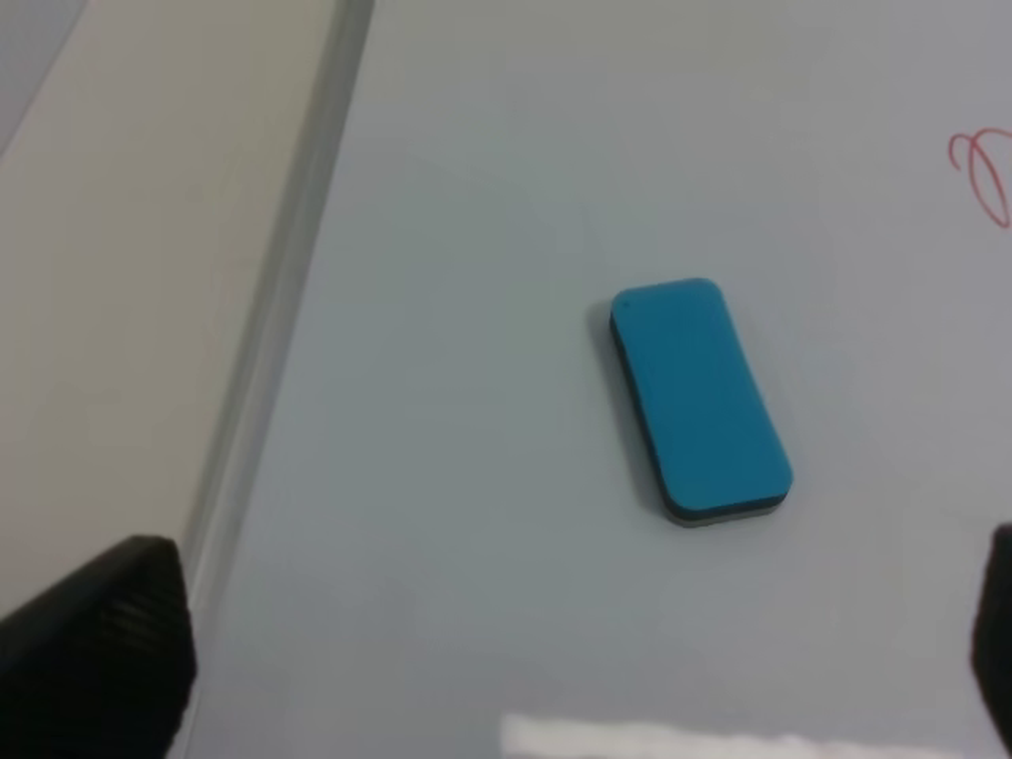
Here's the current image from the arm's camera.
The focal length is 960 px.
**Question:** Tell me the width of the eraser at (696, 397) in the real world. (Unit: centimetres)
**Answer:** roughly 5 centimetres

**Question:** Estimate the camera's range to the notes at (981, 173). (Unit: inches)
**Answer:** roughly 19 inches

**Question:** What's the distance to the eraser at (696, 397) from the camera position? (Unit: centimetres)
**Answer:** roughly 40 centimetres

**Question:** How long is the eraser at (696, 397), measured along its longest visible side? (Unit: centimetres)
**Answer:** roughly 11 centimetres

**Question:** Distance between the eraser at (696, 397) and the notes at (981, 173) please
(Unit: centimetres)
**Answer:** roughly 20 centimetres

